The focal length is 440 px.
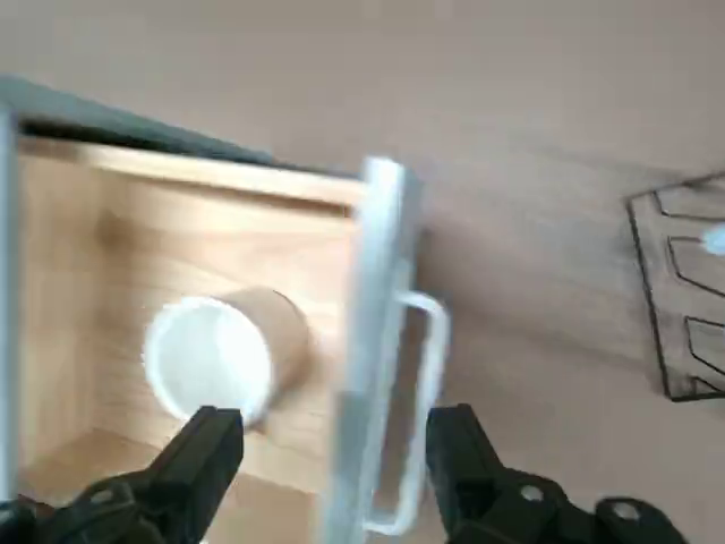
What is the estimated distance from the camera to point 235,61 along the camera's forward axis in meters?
0.54

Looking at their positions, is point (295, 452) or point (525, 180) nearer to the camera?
point (295, 452)

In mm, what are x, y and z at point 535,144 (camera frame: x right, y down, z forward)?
(184, -144, 474)

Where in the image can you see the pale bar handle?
(426, 413)

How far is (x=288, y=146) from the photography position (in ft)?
1.77

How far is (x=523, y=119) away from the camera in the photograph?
0.47 meters

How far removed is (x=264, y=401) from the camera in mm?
315

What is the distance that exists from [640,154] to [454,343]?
283 millimetres

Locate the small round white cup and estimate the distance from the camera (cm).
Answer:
(210, 359), 37.0 cm

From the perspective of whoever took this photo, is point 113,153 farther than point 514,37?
No

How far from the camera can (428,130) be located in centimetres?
49.9

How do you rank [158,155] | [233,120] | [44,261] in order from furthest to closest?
1. [233,120]
2. [44,261]
3. [158,155]

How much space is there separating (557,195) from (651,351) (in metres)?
0.20

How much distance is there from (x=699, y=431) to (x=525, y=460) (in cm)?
18.7

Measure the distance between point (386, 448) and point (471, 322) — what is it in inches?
7.84

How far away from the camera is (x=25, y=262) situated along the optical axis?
0.34 m

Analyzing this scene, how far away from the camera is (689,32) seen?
42.7 centimetres

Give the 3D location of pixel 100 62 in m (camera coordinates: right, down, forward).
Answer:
(-0.359, -0.289, 0.587)

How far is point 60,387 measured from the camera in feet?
1.30
